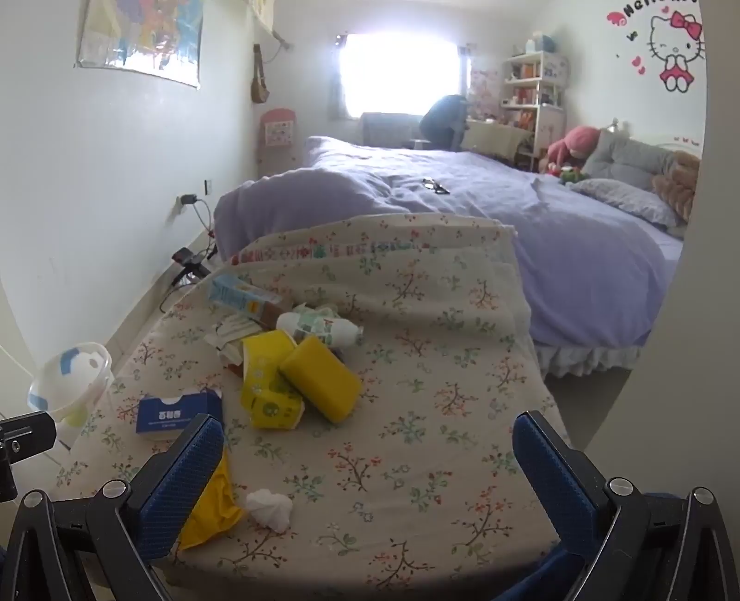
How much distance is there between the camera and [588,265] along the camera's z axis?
0.495 metres

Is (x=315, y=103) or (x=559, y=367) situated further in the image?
(x=315, y=103)

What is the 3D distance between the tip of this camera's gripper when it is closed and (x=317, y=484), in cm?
19.6

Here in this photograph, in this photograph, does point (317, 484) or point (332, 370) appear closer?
point (317, 484)

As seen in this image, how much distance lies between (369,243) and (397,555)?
39.9 centimetres

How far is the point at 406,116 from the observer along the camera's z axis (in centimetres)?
270.8

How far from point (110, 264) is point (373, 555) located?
99.1 centimetres

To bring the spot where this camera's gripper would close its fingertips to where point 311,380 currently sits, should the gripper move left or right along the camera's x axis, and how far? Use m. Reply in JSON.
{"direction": "left", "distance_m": 0.060}

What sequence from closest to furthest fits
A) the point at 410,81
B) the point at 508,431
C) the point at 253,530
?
the point at 253,530
the point at 508,431
the point at 410,81

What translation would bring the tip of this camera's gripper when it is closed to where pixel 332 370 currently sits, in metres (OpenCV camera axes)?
(-0.039, 0.033, 0.206)

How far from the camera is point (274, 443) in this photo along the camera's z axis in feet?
0.979

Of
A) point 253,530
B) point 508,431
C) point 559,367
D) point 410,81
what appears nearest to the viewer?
point 253,530

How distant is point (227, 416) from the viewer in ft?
1.053

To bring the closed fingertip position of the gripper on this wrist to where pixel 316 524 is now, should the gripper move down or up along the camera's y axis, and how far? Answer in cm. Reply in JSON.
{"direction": "down", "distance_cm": 16.0}

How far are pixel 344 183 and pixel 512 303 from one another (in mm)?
331

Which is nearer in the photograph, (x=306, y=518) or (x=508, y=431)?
(x=306, y=518)

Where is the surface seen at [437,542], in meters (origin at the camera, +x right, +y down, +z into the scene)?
(0.064, 0.210, 0.211)

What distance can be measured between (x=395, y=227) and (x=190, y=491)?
43.6 cm

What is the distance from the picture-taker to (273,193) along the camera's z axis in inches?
18.48

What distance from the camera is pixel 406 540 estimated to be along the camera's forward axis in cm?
21.5

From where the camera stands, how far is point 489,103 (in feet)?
8.758

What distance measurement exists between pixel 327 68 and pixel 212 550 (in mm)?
3419

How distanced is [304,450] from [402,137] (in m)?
2.869

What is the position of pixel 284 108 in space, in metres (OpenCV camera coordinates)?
(-0.810, -1.957, 2.489)

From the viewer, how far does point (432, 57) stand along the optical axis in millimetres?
2392

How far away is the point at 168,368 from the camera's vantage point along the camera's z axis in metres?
0.375

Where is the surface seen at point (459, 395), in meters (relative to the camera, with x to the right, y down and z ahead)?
(0.117, 0.111, 0.364)
